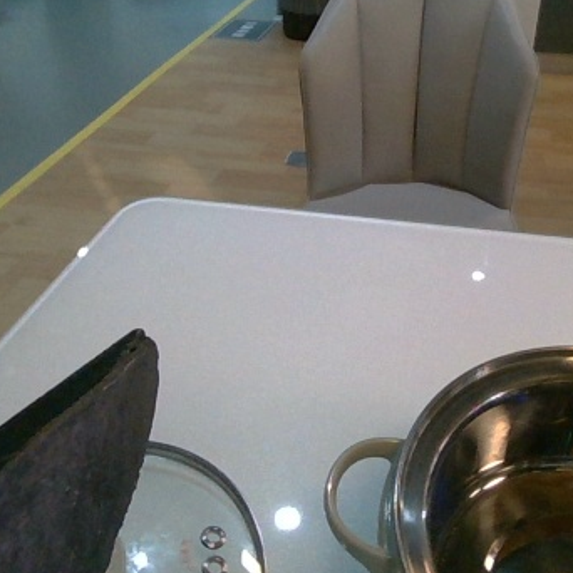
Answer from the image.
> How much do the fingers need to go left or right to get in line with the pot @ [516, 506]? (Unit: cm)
right: 8.3 cm
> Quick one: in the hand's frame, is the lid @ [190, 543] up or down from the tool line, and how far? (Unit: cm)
down: 35.4 cm
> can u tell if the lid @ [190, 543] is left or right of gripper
left
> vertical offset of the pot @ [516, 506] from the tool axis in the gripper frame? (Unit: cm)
down: 29.1 cm
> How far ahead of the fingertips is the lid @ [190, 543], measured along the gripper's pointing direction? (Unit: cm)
20.9 cm
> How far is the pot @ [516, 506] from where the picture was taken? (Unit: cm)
41.3 cm
